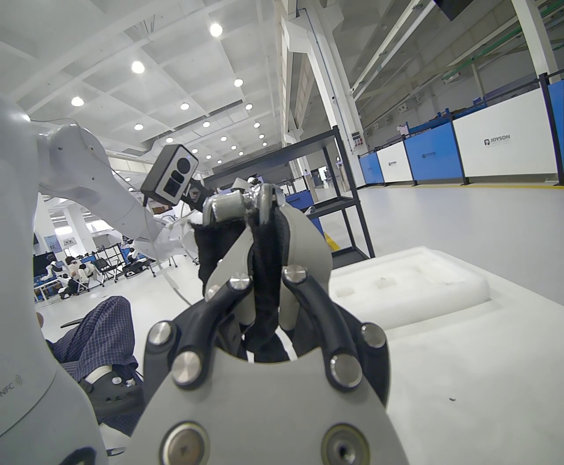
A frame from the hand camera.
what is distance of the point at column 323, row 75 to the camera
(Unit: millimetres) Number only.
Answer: 3605
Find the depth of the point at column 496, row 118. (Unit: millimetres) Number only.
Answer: 2565
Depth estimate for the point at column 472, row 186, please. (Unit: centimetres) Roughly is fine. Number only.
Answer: 319
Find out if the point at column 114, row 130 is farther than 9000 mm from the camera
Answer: no
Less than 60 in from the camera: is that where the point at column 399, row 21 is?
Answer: no
